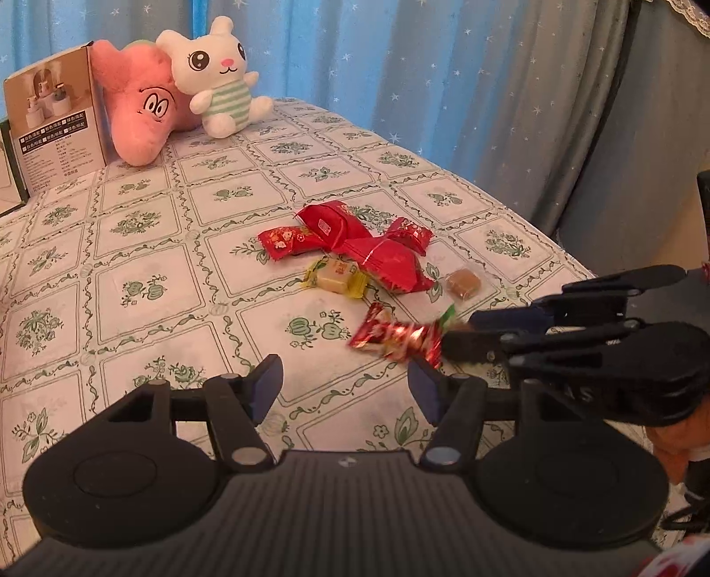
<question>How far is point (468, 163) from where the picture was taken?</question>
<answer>980 millimeters</answer>
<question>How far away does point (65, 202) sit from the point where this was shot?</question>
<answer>285 millimeters</answer>
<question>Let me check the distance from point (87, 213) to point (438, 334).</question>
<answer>356 millimeters</answer>
